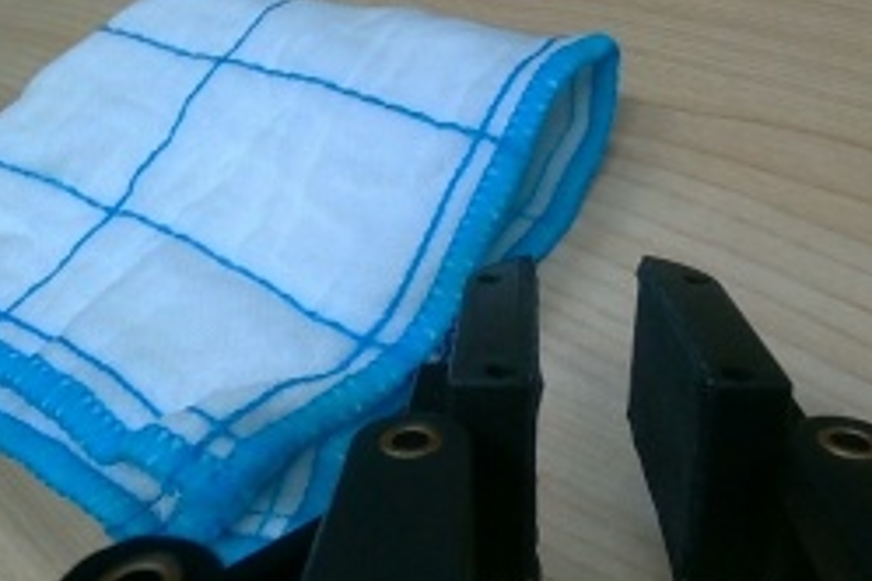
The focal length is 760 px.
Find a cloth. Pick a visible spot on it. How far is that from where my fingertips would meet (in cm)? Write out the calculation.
Where the fingertips would meet: at (570, 334), depth ≈ 11.2 cm
Cloth: at (159, 292), depth ≈ 15.2 cm
Ahead = object depth − fingertip depth = 15.2 − 11.2 = 4.0 cm
Right of the fingertips ≈ -7.9 cm
Down from the fingertips ≈ -0.6 cm
Total distance = √(ahead² + right² + down²) = √(4.0² + (-7.9)² + (-0.6)²) = 8.9 cm
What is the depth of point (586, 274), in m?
0.16
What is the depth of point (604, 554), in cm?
12.6
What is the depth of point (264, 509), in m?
0.12
